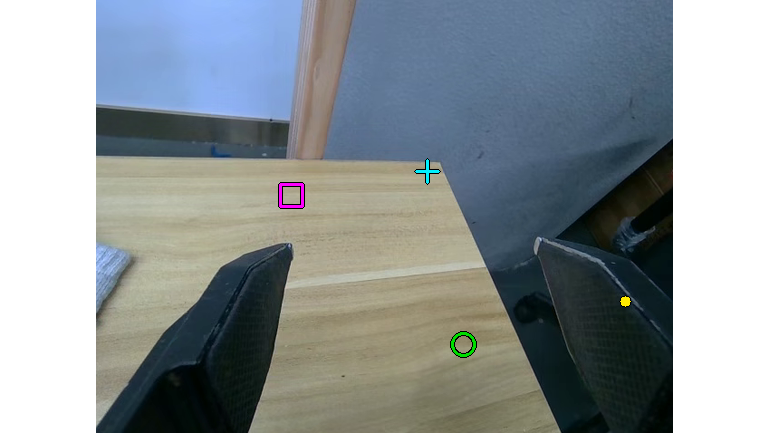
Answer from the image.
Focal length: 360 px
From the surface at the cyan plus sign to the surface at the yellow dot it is 0.217 m.
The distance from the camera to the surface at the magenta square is 0.228 m.
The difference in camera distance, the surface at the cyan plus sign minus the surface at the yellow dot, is 0.210 m.
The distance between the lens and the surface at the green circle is 0.198 m.
